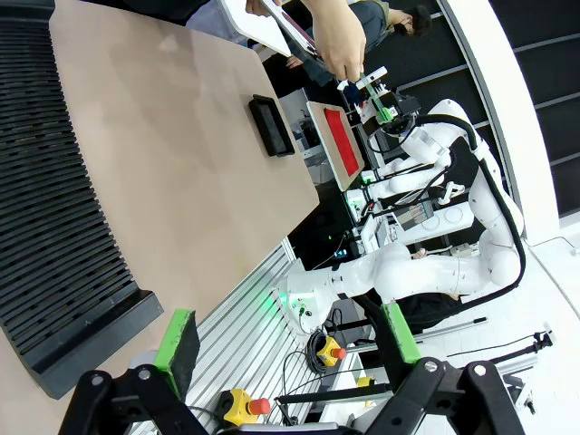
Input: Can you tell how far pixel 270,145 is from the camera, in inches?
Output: Roughly 34.5 in from the viewpoint.
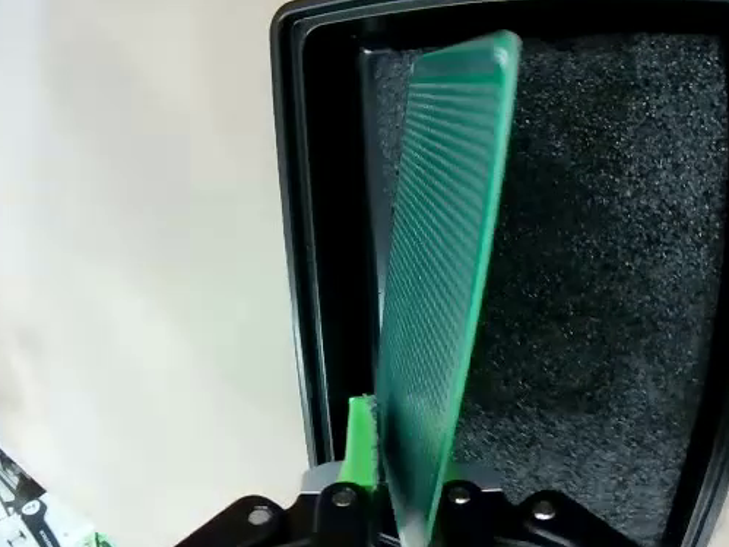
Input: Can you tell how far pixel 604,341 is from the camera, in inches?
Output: Roughly 5.4 in from the viewpoint.
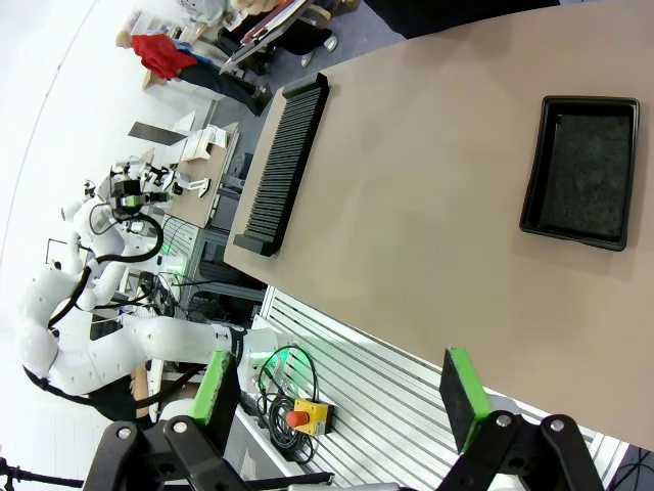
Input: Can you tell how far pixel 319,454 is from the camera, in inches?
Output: Roughly 32.3 in from the viewpoint.
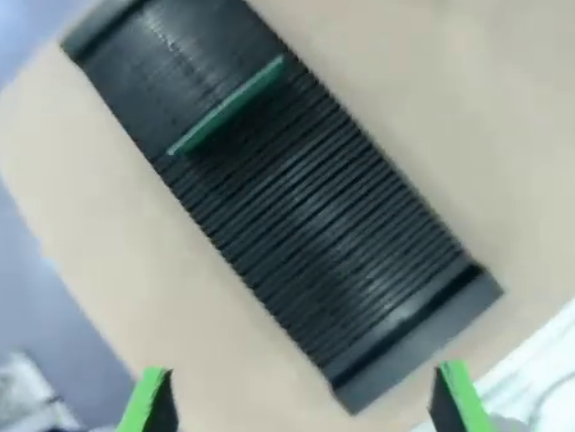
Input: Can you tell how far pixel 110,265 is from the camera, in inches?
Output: Roughly 18.0 in from the viewpoint.
